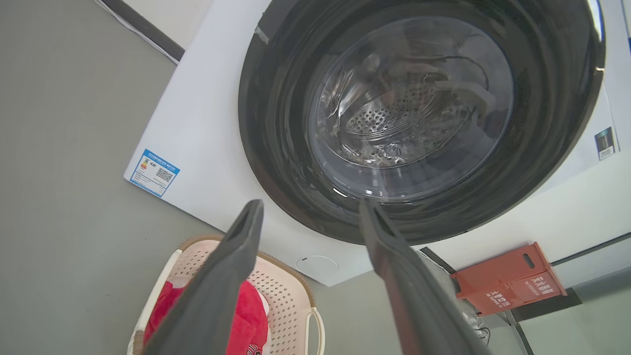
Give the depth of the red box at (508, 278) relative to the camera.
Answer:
About 110.7 cm.
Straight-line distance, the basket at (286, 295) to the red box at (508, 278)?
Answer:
About 118.7 cm.
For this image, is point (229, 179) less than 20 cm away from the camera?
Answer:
No.
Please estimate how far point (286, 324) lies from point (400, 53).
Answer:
About 53.8 cm.
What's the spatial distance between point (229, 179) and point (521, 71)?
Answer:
About 47.5 cm.
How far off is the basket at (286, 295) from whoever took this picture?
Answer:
About 51.3 cm.
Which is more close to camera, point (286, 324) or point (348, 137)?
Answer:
Point (348, 137).
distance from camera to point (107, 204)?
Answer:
About 44.2 cm.
